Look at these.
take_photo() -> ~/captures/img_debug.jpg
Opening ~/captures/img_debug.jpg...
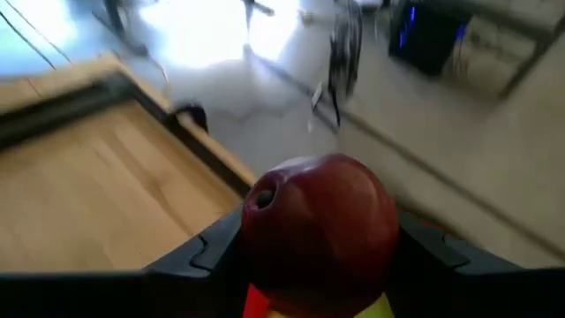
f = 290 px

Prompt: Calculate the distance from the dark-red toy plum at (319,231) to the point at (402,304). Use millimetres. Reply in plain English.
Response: Around 33 mm, point to point.

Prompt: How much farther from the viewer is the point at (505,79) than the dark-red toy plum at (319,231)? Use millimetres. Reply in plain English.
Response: 2273 mm farther.

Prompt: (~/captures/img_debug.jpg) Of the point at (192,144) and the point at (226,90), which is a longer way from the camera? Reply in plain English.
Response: The farther one is the point at (226,90).

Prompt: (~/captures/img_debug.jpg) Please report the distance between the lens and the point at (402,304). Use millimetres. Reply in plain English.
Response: Approximately 79 mm.

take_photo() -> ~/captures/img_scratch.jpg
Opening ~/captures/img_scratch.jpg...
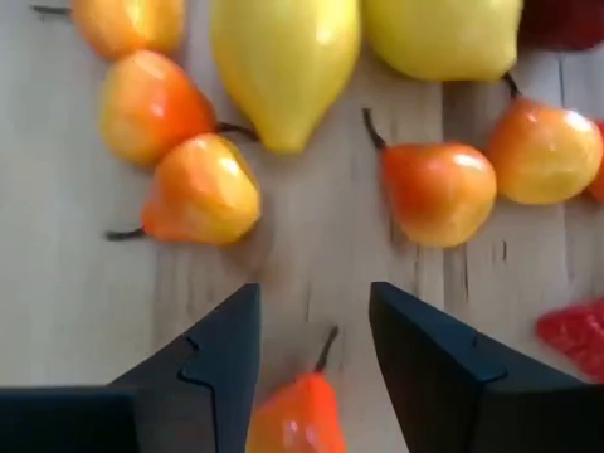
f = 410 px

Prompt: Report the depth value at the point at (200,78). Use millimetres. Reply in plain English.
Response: Somewhere near 134 mm.

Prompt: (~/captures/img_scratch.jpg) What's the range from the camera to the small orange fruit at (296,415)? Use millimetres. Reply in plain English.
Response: I'd say 115 mm.

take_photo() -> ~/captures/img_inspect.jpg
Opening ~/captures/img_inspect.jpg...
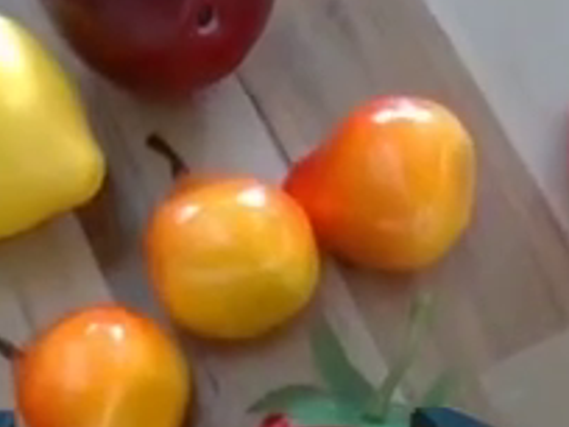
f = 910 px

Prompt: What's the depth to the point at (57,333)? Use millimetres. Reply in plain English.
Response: Looks like 154 mm.

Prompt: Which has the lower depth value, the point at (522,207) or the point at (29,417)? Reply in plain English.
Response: The point at (29,417) is nearer the lens.

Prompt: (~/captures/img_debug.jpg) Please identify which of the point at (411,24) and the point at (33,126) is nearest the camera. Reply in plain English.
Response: That would be the point at (33,126).

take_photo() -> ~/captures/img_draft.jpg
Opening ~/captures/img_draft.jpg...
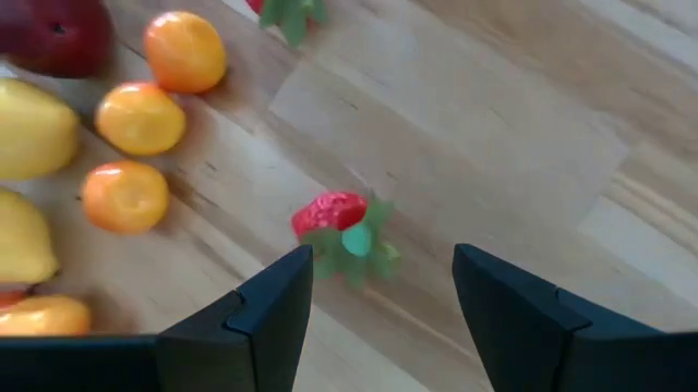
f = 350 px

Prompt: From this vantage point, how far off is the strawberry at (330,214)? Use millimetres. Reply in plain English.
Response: It's about 139 mm away.

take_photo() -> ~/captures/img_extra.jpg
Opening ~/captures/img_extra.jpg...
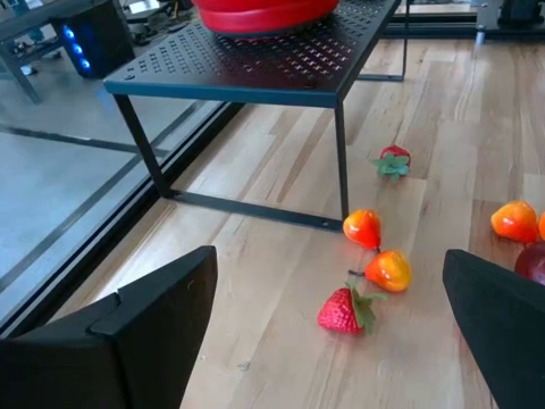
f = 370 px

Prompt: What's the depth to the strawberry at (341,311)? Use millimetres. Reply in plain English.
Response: Roughly 250 mm.

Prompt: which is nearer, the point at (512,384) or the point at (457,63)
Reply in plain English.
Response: That would be the point at (512,384).

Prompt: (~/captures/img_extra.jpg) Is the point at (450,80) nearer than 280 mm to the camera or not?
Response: No.

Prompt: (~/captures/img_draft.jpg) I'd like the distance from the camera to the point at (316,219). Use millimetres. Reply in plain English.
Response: Approximately 141 mm.

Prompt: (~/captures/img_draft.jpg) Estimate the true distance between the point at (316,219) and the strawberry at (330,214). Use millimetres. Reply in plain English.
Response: Roughly 6 mm in a straight line.

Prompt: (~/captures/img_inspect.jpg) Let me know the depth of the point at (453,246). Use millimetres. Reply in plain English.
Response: Around 187 mm.

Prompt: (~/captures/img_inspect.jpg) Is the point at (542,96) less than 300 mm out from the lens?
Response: Yes.

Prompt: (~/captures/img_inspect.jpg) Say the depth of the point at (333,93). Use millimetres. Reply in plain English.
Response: Its depth is about 198 mm.

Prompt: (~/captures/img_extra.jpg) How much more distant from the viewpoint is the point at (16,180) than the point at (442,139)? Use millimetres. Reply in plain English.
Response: About 1757 mm further away.

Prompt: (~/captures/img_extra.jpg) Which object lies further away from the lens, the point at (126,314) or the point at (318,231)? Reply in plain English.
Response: The point at (318,231) is further.

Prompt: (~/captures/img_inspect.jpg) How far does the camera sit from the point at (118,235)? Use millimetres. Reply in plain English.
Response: The camera is 186 mm from the point at (118,235).

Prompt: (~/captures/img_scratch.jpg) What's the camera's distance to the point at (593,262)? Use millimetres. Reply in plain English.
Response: The point at (593,262) sits about 145 mm away.

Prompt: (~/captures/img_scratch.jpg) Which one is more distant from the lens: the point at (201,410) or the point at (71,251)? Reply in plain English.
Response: I'd go with the point at (71,251).

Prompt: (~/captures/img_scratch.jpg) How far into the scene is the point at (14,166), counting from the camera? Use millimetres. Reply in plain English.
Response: Its depth is about 126 mm.

